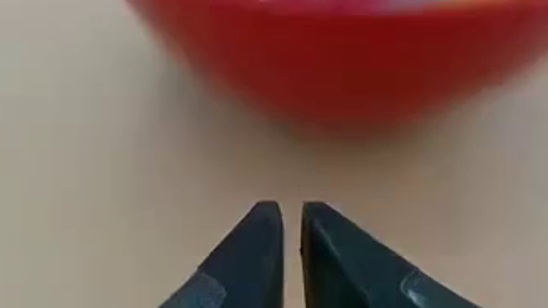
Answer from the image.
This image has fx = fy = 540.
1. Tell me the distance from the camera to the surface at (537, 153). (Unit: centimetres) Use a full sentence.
The estimated depth of the surface at (537, 153) from the camera is 27.2 centimeters.
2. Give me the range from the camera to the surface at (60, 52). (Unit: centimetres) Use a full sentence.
In camera coordinates, the surface at (60, 52) has a depth of 31.2 centimeters.
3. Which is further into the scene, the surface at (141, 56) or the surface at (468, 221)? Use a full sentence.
Depth comparison of the surface at (141, 56) and the surface at (468, 221): the farther is the surface at (141, 56).
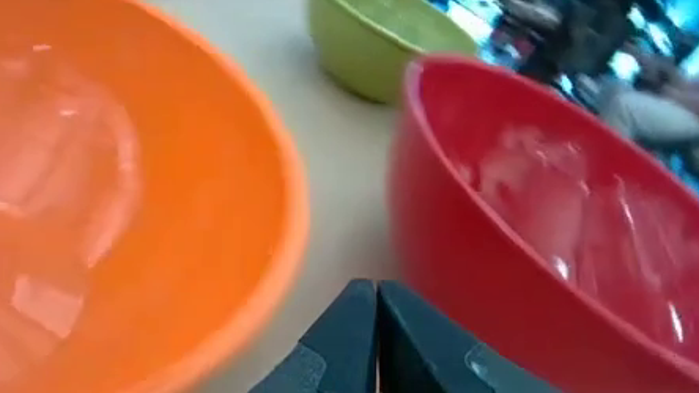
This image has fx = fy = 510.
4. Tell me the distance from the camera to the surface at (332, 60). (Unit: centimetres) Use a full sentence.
The estimated depth of the surface at (332, 60) from the camera is 47.8 centimeters.
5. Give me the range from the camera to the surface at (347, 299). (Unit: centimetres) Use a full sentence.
In camera coordinates, the surface at (347, 299) has a depth of 9.5 centimeters.
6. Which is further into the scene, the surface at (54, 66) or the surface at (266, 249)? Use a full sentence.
Depth comparison of the surface at (54, 66) and the surface at (266, 249): the farther is the surface at (54, 66).
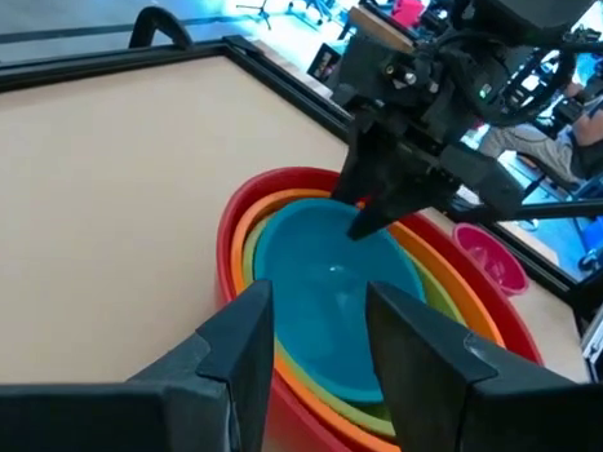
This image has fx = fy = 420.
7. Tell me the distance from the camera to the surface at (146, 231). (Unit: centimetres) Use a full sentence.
The estimated depth of the surface at (146, 231) from the camera is 37.1 centimeters.
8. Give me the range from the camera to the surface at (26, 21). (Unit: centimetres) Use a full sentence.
In camera coordinates, the surface at (26, 21) has a depth of 202.9 centimeters.
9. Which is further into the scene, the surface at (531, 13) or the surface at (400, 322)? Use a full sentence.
Depth comparison of the surface at (531, 13) and the surface at (400, 322): the farther is the surface at (531, 13).
